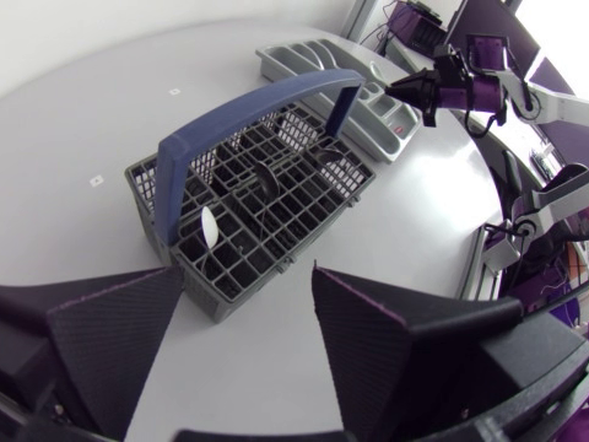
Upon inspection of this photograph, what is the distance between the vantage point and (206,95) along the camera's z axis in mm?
458

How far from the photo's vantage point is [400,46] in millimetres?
1116

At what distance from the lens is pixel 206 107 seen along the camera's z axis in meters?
0.44

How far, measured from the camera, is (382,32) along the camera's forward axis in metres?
1.24

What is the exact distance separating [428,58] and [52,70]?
161.7 centimetres

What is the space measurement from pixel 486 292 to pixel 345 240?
0.29m

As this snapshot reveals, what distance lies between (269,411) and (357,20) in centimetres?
113.7

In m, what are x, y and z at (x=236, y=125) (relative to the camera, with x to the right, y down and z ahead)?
(-0.031, -0.051, 0.141)

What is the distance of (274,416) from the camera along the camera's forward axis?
24.9 centimetres

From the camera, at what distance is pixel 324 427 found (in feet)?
0.84

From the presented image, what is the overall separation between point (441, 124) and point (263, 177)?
0.75 m

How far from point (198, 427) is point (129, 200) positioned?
0.29 metres

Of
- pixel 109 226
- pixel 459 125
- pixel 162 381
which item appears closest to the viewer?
pixel 162 381

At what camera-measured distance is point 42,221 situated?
249 millimetres

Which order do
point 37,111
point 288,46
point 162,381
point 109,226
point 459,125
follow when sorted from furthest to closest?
point 459,125, point 288,46, point 37,111, point 109,226, point 162,381

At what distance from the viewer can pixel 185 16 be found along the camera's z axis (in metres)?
0.57

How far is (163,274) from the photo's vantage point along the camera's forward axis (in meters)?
0.09

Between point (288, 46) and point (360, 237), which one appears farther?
point (288, 46)

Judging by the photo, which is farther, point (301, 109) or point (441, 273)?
point (441, 273)

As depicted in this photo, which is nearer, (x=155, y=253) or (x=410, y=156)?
(x=155, y=253)

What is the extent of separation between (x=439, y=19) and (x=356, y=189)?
142.9 cm

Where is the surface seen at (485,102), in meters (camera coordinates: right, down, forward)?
(0.295, -0.167, 0.319)

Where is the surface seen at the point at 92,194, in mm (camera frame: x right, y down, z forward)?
(-264, -31, 295)
